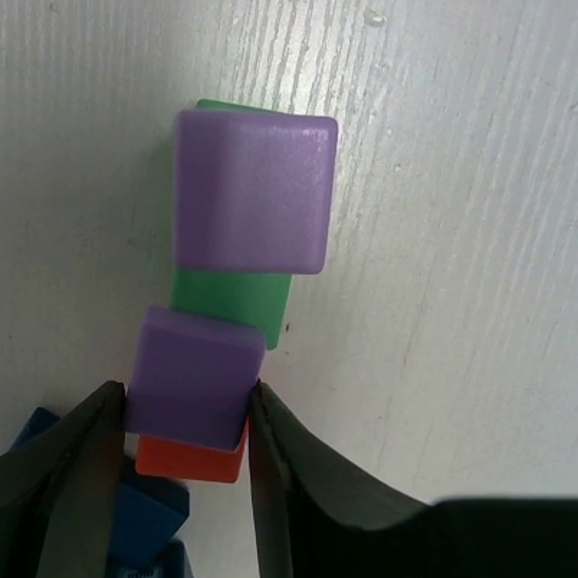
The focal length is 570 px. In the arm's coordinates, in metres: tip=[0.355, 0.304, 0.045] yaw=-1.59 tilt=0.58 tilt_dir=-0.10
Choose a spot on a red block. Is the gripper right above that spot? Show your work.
Red block: at (184, 460)
Spot straight below the gripper: (186, 394)
Offset right in the image ~ -0.001 m
Offset up in the image ~ -0.022 m
Image right, in the arm's axes = (cos(yaw), sin(yaw)) = (cos(-1.59), sin(-1.59)) = (-0.019, -1.000)
Image up, in the arm's axes = (-sin(yaw), cos(yaw)) = (1.000, -0.019)
Move = offset right * image right + offset up * image up = -0.001 * (-0.019, -1.000) + (-0.022) * (1.000, -0.019) = (-0.022, 0.001) m
Goal = tip + move = (0.355, 0.304) + (-0.022, 0.001) = (0.333, 0.305) m
Length of the move = sqrt((-0.022)**2 + 0.001**2) = 0.022 m
Lined up (within 0.02 m)? 0.022 >= 0.02, so no
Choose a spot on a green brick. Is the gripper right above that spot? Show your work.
Green brick: at (239, 306)
Spot straight below the gripper: (186, 394)
Offset right in the image ~ 0.014 m
Offset up in the image ~ 0.024 m
Image right, in the arm's axes = (cos(yaw), sin(yaw)) = (cos(-1.59), sin(-1.59)) = (-0.019, -1.000)
Image up, in the arm's axes = (-sin(yaw), cos(yaw)) = (1.000, -0.019)
Move = offset right * image right + offset up * image up = 0.014 * (-0.019, -1.000) + 0.024 * (1.000, -0.019) = (0.024, -0.014) m
Goal = tip + move = (0.355, 0.304) + (0.024, -0.014) = (0.379, 0.290) m
Length of the move = sqrt(0.024**2 + (-0.014)**2) = 0.028 m
Lined up (within 0.02 m)? 0.028 >= 0.02, so no
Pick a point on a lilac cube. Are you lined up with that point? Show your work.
Lilac cube: at (256, 193)
Spot straight below the gripper: (186, 394)
Offset right in the image ~ 0.013 m
Offset up in the image ~ 0.053 m
Image right, in the arm's axes = (cos(yaw), sin(yaw)) = (cos(-1.59), sin(-1.59)) = (-0.019, -1.000)
Image up, in the arm's axes = (-sin(yaw), cos(yaw)) = (1.000, -0.019)
Move = offset right * image right + offset up * image up = 0.013 * (-0.019, -1.000) + 0.053 * (1.000, -0.019) = (0.053, -0.014) m
Goal = tip + move = (0.355, 0.304) + (0.053, -0.014) = (0.408, 0.290) m
Length of the move = sqrt(0.053**2 + (-0.014)**2) = 0.055 m
Lined up (within 0.02 m)? 0.055 >= 0.02, so no
